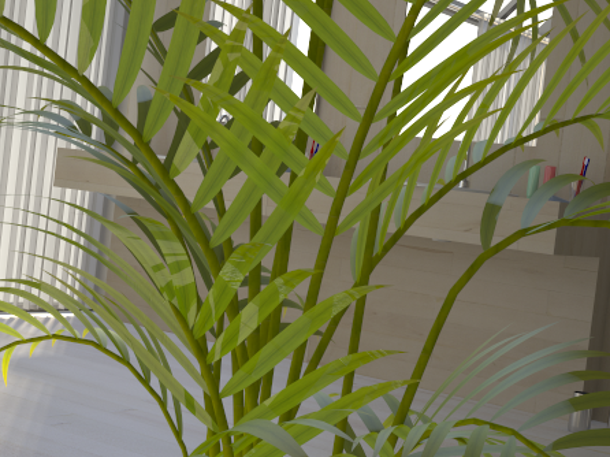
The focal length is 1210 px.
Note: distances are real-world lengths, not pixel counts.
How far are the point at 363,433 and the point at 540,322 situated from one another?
3.43ft

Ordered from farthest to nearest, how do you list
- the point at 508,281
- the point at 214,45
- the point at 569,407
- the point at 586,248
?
the point at 214,45, the point at 508,281, the point at 586,248, the point at 569,407

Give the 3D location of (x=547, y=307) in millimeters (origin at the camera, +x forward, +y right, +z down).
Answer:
(4423, 886, 287)

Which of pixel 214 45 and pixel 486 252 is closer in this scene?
pixel 486 252

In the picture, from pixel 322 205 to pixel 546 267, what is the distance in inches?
33.7

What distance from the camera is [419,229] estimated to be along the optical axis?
14.1 ft

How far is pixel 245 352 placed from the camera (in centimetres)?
96

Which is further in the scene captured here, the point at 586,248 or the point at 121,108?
the point at 121,108

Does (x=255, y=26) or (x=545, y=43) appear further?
(x=545, y=43)

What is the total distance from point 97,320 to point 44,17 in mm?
277

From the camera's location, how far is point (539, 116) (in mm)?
4618

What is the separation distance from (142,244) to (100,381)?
11.1ft

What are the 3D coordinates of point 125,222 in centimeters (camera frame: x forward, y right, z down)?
(568, -84, -3)

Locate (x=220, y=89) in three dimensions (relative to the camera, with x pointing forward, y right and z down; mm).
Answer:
(840, -58, -96)

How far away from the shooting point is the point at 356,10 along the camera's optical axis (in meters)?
0.80

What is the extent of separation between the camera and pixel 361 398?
857 mm

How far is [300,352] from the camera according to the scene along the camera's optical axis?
927 mm

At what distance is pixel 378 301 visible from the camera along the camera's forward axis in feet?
15.9

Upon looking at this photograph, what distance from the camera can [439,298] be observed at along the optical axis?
4.69m

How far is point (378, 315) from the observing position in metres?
4.85

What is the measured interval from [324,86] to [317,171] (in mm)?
63

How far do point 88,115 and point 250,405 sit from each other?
264 mm

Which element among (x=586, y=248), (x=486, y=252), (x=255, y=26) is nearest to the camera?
(x=255, y=26)
